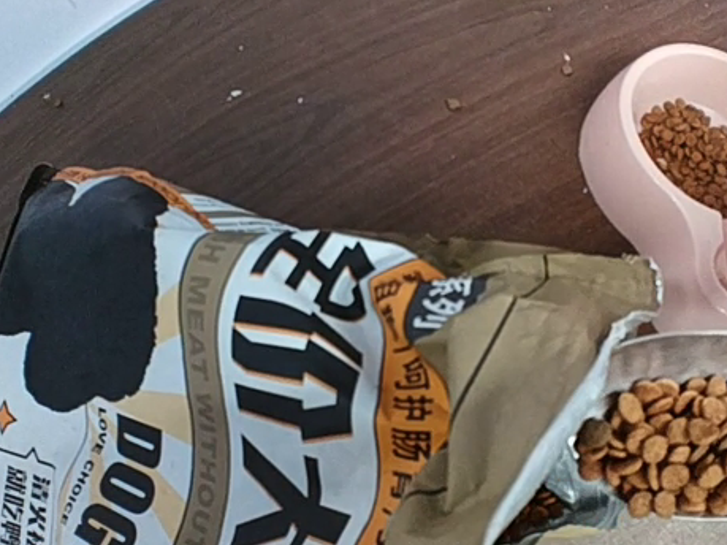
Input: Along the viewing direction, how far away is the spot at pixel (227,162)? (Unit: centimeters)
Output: 37.3
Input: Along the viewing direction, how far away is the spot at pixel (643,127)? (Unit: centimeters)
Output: 31.8
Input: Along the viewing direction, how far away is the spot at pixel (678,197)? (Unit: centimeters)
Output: 25.9
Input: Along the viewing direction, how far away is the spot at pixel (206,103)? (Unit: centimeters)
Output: 39.4
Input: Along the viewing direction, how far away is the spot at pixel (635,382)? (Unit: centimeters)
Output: 13.5
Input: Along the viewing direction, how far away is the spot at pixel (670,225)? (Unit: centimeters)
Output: 26.6
